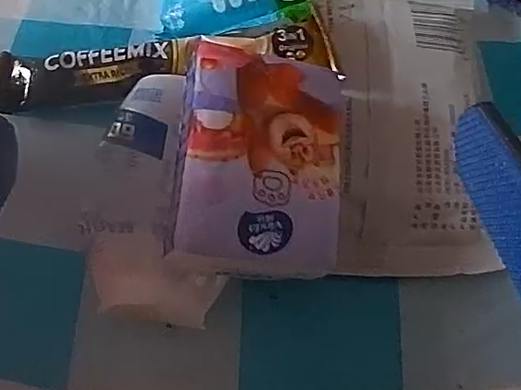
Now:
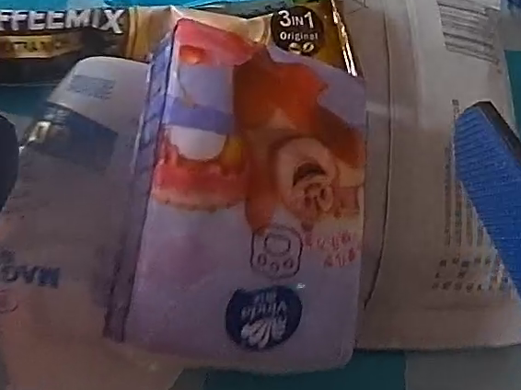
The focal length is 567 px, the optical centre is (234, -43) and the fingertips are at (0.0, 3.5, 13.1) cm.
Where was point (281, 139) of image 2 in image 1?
[272, 114]
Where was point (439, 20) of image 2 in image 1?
[412, 24]
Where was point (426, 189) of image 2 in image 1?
[400, 151]
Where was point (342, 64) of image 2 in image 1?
[326, 64]
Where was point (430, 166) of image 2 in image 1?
[402, 134]
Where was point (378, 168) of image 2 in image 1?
[361, 138]
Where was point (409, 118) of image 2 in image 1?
[385, 100]
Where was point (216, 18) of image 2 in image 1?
[231, 40]
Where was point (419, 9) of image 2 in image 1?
[395, 17]
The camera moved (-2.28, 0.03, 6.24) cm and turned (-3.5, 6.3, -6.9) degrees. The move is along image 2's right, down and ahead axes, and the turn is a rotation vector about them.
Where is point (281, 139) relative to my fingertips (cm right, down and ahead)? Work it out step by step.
Match in image 1: (272, 114)
Lens distortion: small
Corrected for the turn = (272, 114) rotated by (3.5, -6.3, 6.9) degrees = (193, 77)
Disparity in x = 193 − 281 = -88 px
Pixels from centre = 193 − 234 = -41 px
Depth = (focal length × move right − pixels from centre × move ahead) ÷ disparity = (567 × (-2.28) − (-41) × 6.24) ÷ (-88) = (-1292.76 − (-255.84)) ÷ (-88) = -1036.92 ÷ (-88) = 11.8 cm
Right of the camera = (x − centre x) × depth ÷ focal length = (281 − 234) × 11.8 ÷ 567 = 1.0 cm
Down from the camera = (y − centre y) × depth ÷ focal length = (139 − (-43)) × 11.8 ÷ 567 = 3.8 cm
From the fingertips = (right, down, depth) − fingertips = (1.0, 3.8, 11.8) − (0.0, 3.5, 13.1) = (1.0, 0.3, -1.3) cm
Between the fingers? yes
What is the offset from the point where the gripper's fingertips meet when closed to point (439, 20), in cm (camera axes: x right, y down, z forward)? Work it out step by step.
Match in image 1: (412, 24)
Lens distortion: noticeable, but triangulation still works here
Corrected for the turn = (412, 24) rotated by (3.5, -6.3, 6.9) degrees = (338, 4)
Disparity in x = 338 − 439 = -101 px
Pixels from centre = 338 − 234 = 104 px
Depth = (focal length × move right − pixels from centre × move ahead) ÷ disparity = (567 × (-2.28) − 104 × 6.24) ÷ (-101) = (-1292.76 − 648.96) ÷ (-101) = -1941.72 ÷ (-101) = 19.2 cm
Right of the camera ≈ 7.3 cm
Down from the camera ≈ 2.2 cm
From the fingertips = (right, down, depth) − fingertips = (7.3, 2.2, 19.2) − (0.0, 3.5, 13.1) = (7.3, -1.3, 6.1) cm
Between the fingers? no
